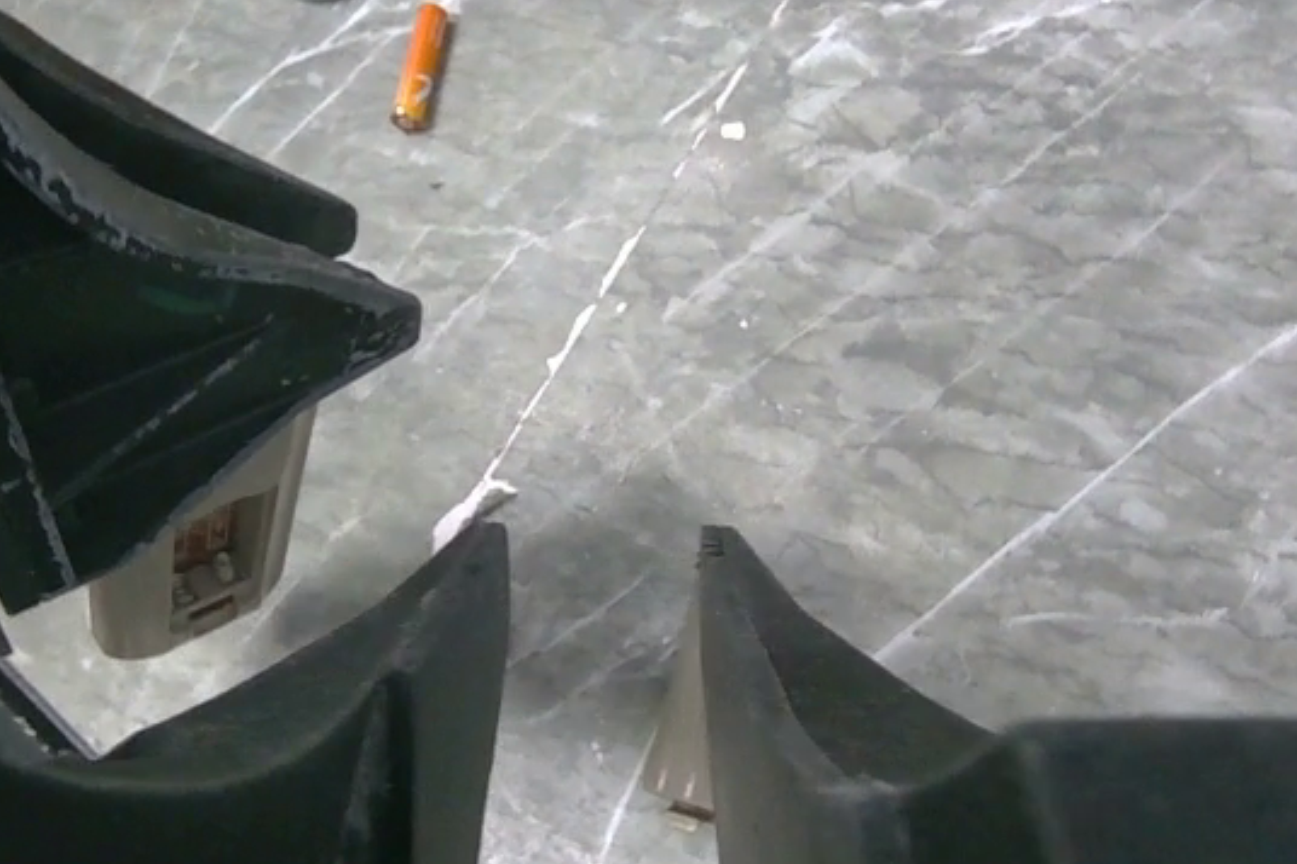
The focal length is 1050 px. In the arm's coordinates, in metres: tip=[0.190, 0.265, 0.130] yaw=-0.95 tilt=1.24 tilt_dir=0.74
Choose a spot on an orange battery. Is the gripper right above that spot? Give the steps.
Orange battery: pixel (429, 27)
Where the gripper would land: (790, 646)
Gap right in the image ≈ -0.105 m
Gap up in the image ≈ 0.203 m
Image right, in the arm's axes = (cos(yaw), sin(yaw)) = (cos(-0.95), sin(-0.95)) = (0.582, -0.813)
Image up, in the arm's axes = (-sin(yaw), cos(yaw)) = (0.813, 0.582)
Move = gap right × image right + gap up × image up = -0.105 × (0.582, -0.813) + 0.203 × (0.813, 0.582) = (0.104, 0.204) m
New position = tip + move = (0.190, 0.265) + (0.104, 0.204) = (0.294, 0.469) m
Distance to move = √(0.104² + 0.204²) = 0.229 m
Lined up (within 0.02 m)? 0.229 ≥ 0.02, so no
